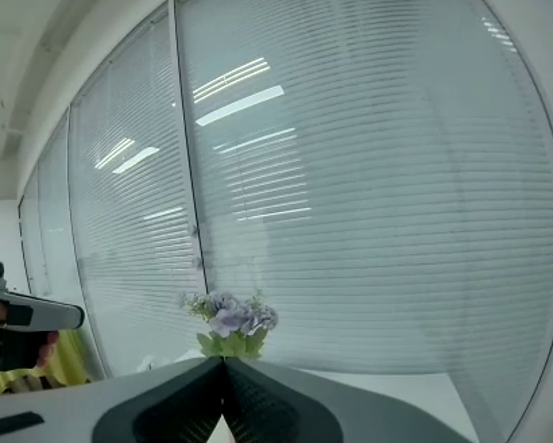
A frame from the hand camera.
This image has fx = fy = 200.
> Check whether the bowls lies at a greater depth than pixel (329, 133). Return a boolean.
not in frame
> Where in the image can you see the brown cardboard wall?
no brown cardboard wall in this image
